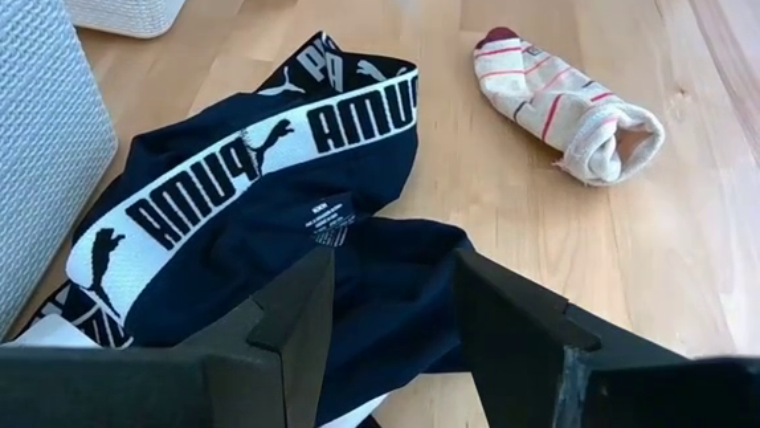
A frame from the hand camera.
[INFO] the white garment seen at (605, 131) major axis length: 0.13 metres
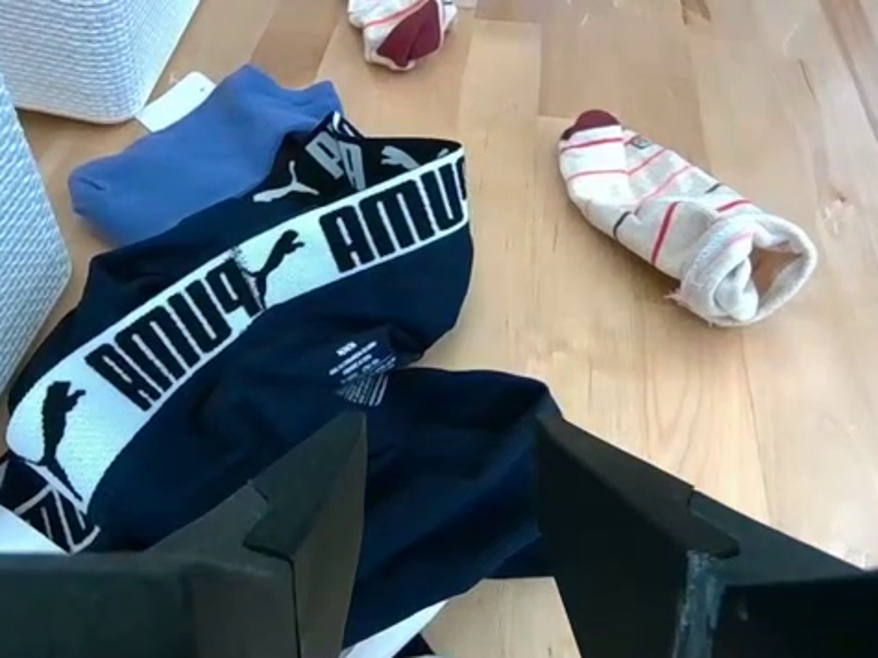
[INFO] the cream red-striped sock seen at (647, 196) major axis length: 0.12 metres
